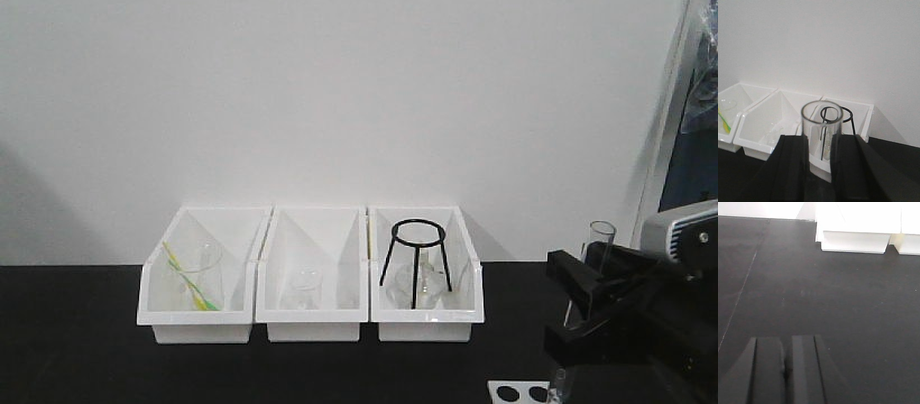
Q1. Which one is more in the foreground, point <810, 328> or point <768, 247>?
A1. point <810, 328>

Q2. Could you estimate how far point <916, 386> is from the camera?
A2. 31 cm

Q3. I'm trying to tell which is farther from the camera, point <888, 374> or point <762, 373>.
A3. point <888, 374>

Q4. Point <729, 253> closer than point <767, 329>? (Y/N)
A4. N

